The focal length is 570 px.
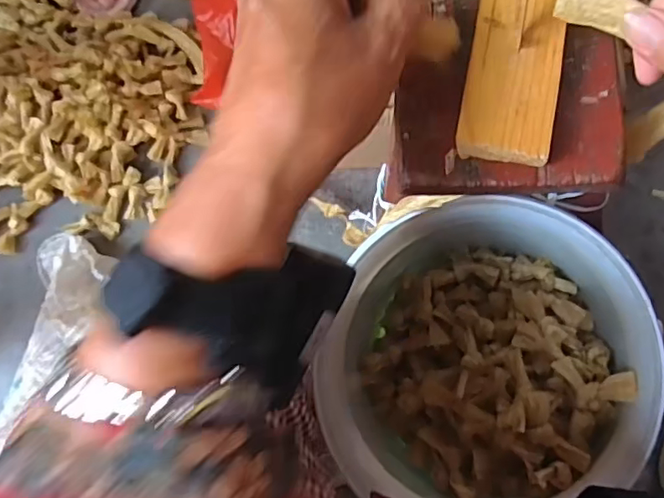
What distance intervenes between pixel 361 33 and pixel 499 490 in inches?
16.99

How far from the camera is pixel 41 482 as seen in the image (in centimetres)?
19.6

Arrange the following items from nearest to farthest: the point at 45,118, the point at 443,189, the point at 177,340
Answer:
the point at 177,340 < the point at 443,189 < the point at 45,118

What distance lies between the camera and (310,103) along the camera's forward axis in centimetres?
19.9

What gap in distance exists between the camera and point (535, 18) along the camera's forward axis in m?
0.261

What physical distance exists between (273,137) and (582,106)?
0.544ft

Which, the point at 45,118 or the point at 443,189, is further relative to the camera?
the point at 45,118

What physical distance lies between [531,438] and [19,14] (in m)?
0.874

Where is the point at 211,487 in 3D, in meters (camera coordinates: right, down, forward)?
(-0.036, 0.077, 0.204)

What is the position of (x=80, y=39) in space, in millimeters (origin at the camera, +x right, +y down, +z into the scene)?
(-319, -282, 822)

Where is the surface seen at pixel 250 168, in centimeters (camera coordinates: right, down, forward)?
(-2.4, -2.8, 19.6)

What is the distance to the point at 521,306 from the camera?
0.531 metres

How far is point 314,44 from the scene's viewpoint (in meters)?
0.200

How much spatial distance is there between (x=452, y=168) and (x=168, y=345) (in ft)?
0.509

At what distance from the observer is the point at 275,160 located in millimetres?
197

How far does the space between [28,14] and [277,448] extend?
2.801 feet

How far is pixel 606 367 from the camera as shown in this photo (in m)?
0.473

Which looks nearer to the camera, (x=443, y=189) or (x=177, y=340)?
(x=177, y=340)

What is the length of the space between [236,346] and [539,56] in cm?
19.0

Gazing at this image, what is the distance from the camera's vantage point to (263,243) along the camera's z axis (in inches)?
8.01

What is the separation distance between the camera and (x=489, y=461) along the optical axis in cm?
49.5

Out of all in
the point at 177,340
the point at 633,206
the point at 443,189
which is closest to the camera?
the point at 177,340
